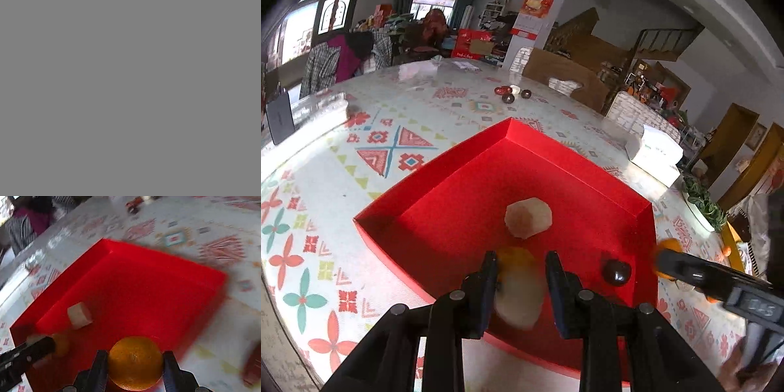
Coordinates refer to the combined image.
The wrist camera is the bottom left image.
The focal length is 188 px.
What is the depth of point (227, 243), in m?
0.26
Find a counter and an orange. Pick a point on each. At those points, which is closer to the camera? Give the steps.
Counter: pixel (258, 309), depth ~ 17.6 cm
Orange: pixel (135, 362), depth ~ 10.4 cm
Depths: 10.4 < 17.6
Closer: orange
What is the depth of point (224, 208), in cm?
32.2
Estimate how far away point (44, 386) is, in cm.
20.4
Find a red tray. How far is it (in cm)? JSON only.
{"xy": [197, 278], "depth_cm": 21.8}
